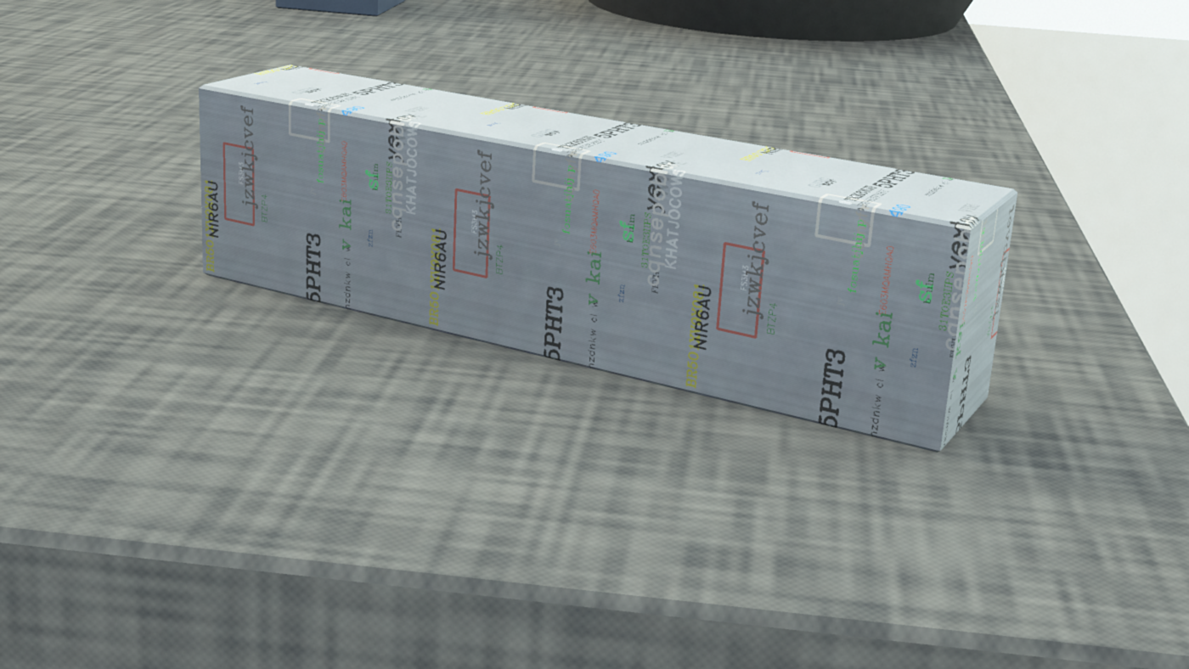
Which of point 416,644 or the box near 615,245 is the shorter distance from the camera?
Between the box near 615,245 and point 416,644, the nearer to the camera turns out to be point 416,644.
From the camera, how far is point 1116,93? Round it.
Measured from the camera, point 1116,93 is 419 cm away.
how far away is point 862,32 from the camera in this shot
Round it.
The camera is separated from point 862,32 by 80 cm.
